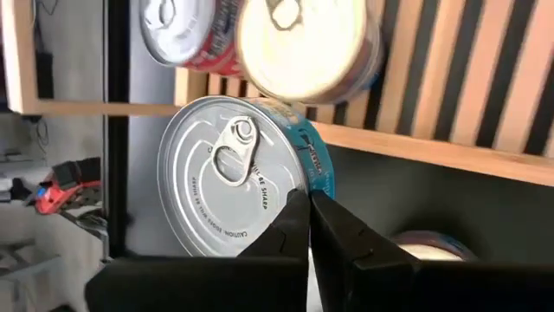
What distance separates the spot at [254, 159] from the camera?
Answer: Approximately 4.8 inches.
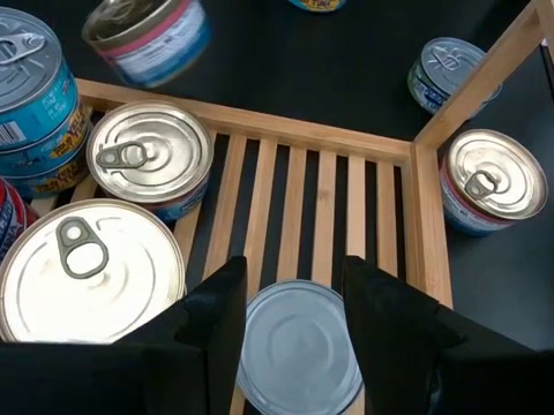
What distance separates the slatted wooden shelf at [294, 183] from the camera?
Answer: Approximately 12.6 inches.
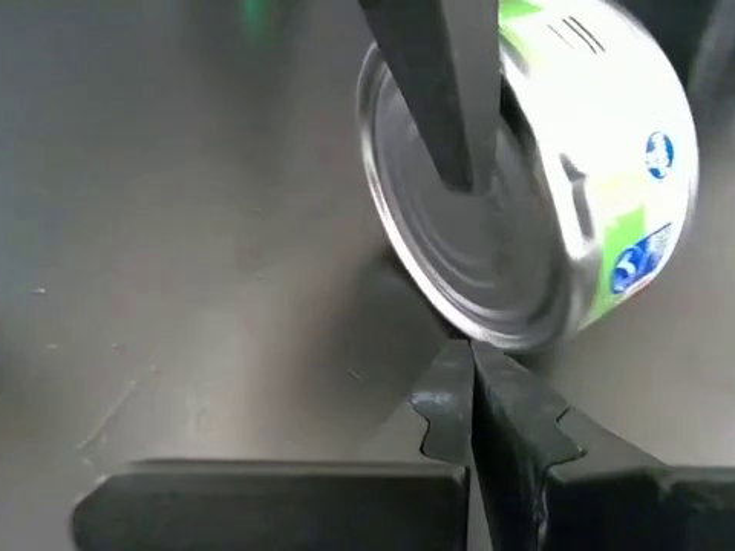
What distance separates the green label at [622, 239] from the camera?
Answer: Approximately 3.7 inches.
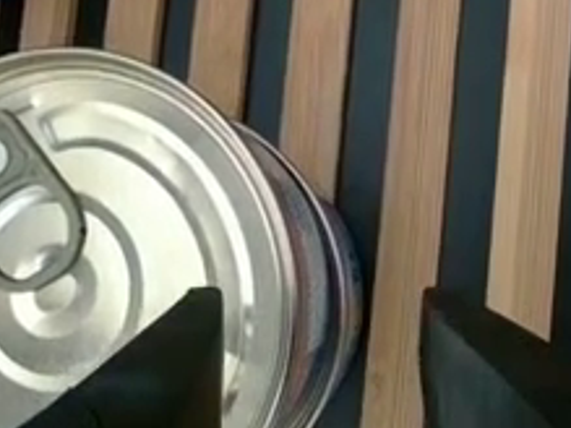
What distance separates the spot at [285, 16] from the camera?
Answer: Approximately 8.9 inches.
